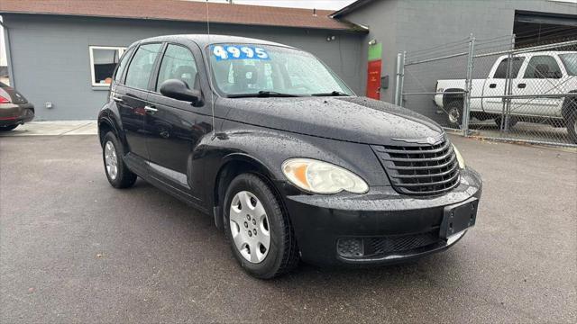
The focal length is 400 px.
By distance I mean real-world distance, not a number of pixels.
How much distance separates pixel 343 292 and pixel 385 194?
0.76 metres

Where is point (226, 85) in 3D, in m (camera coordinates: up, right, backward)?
(0.61, -0.50, -3.26)

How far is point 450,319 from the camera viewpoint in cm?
237

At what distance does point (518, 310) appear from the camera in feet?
8.11

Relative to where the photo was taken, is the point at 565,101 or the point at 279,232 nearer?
the point at 279,232

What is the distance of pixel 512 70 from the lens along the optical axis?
976 cm

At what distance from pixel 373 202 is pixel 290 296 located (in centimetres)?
84

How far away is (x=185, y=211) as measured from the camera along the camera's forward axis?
13.8 feet

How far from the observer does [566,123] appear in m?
8.70

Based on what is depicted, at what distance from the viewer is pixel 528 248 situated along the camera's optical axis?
3.41 meters

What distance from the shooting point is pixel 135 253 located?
3.21m

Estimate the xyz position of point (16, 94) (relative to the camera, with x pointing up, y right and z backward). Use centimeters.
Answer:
(172, -687, -1023)

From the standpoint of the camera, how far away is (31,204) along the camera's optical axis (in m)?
4.48

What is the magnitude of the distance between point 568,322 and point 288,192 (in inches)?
71.0

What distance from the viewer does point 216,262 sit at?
3.07 m

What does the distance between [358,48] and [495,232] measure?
1286 cm

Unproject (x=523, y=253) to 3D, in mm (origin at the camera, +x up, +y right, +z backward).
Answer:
(-751, 1927, -3320)

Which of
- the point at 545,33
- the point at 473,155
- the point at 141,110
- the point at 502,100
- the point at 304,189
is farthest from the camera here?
the point at 545,33

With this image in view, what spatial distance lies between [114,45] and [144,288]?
43.0 ft

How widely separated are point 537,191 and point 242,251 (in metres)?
4.27

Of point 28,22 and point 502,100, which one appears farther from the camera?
point 28,22

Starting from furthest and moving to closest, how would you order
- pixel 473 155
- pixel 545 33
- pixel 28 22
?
pixel 545 33
pixel 28 22
pixel 473 155

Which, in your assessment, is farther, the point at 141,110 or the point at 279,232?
the point at 141,110
